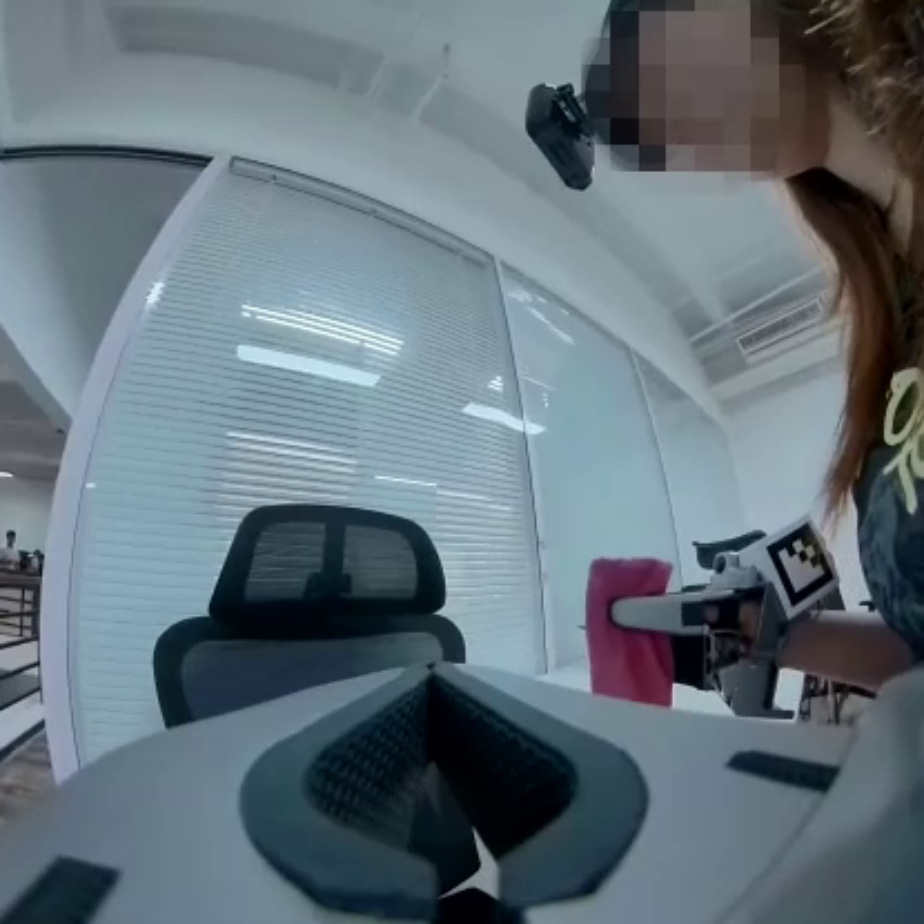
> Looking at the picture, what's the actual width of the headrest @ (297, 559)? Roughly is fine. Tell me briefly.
The real width of the headrest @ (297, 559) is roughly 177 mm.
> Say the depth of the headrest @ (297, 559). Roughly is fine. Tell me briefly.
In this image, the depth of the headrest @ (297, 559) is roughly 479 mm.
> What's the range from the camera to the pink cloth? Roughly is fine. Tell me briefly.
The pink cloth sits 232 mm from the camera.
